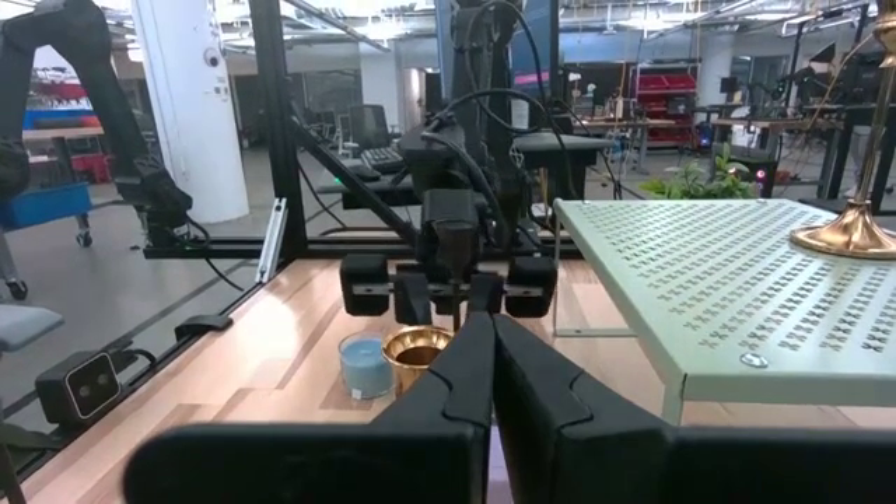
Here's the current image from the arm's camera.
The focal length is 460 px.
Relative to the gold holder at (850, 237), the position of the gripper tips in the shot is lower.
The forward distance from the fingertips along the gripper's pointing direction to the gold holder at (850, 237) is 0.19 metres.
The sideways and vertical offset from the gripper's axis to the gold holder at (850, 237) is 0.25 metres right and 0.04 metres down.
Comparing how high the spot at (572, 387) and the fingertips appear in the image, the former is lower.
